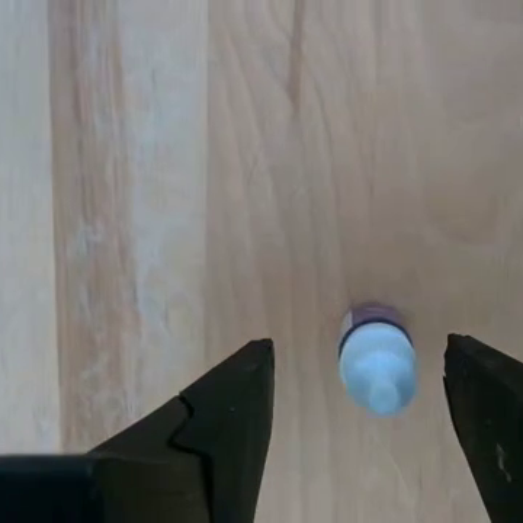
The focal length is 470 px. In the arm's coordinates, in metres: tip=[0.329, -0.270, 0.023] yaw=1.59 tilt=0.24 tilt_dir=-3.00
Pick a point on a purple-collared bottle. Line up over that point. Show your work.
Purple-collared bottle: pixel (376, 358)
Where the gripper would land: (354, 341)
Error right in the image ≈ 0.006 m
Error up in the image ≈ -0.003 m
Image right, in the arm's axes = (cos(yaw), sin(yaw)) = (cos(1.59), sin(1.59)) = (-0.019, 1.000)
Image up, in the arm's axes = (-sin(yaw), cos(yaw)) = (-1.000, -0.019)
Move = error right × image right + error up × image up = 0.006 × (-0.019, 1.000) + (-0.003) × (-1.000, -0.019) = (0.003, 0.006) m
New position = tip + move = (0.329, -0.270) + (0.003, 0.006) = (0.332, -0.264) m
Distance to move = √(0.003² + 0.006²) = 0.007 m
Lined up already (within 0.02 m)? 0.007 < 0.02, so yes
